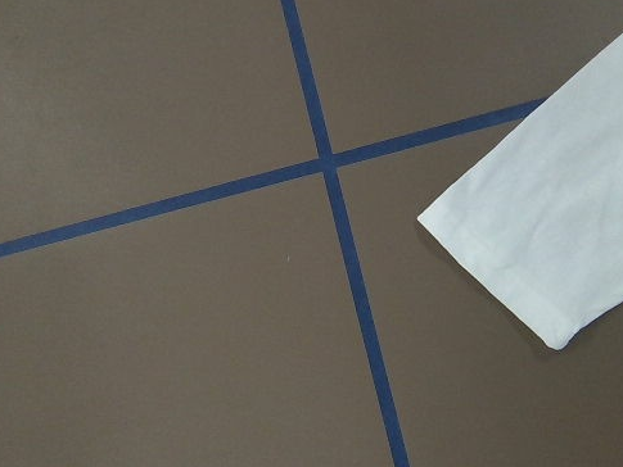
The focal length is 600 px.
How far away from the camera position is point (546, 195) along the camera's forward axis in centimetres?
39.8

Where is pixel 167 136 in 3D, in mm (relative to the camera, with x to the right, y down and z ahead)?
(-105, -71, 445)

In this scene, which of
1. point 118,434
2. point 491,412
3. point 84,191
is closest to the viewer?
point 491,412

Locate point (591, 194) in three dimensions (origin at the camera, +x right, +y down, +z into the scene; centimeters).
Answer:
(18.7, -2.6, 39.4)

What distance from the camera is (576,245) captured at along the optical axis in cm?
39.0

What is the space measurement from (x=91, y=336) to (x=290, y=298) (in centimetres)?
14.8

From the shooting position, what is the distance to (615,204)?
39.0cm

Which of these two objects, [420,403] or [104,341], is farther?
[104,341]

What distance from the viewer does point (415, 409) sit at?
0.393 metres

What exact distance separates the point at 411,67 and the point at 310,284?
168mm

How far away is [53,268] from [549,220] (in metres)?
0.353

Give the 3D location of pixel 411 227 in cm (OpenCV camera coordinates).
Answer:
(6.9, -0.4, 41.0)

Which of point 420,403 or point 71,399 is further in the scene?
point 71,399

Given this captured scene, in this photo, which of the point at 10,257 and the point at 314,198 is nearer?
the point at 314,198

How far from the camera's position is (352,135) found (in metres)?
0.425

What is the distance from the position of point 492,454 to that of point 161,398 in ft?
0.755

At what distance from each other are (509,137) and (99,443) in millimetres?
357

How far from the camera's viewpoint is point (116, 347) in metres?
0.430

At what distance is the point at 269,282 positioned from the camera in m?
0.420

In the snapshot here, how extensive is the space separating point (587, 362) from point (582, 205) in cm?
10.4

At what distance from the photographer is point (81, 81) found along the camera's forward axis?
461mm

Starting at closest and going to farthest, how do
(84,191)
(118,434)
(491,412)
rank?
(491,412)
(118,434)
(84,191)

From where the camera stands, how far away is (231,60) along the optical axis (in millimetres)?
446
